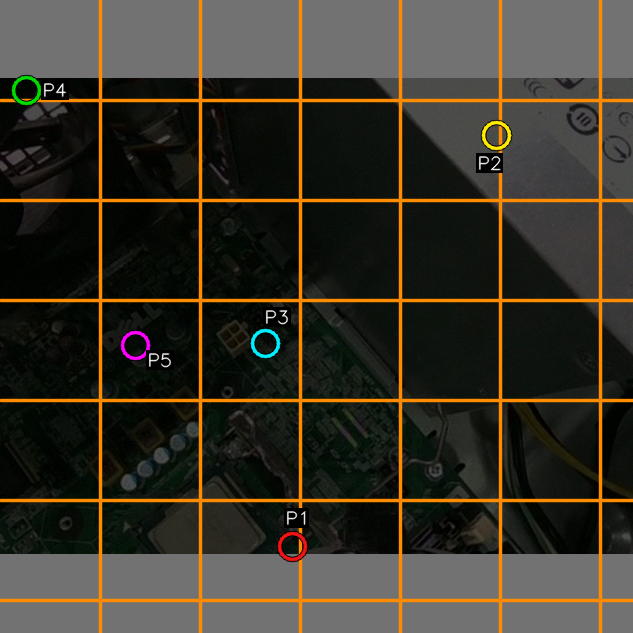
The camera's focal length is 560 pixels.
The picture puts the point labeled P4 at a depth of 13 centimetres.
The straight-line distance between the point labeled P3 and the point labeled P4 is 13 centimetres.
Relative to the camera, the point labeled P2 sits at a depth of 10 centimetres.
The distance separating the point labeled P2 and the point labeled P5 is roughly 17 centimetres.
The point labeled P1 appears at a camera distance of 21 centimetres.
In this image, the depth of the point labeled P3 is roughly 23 centimetres.
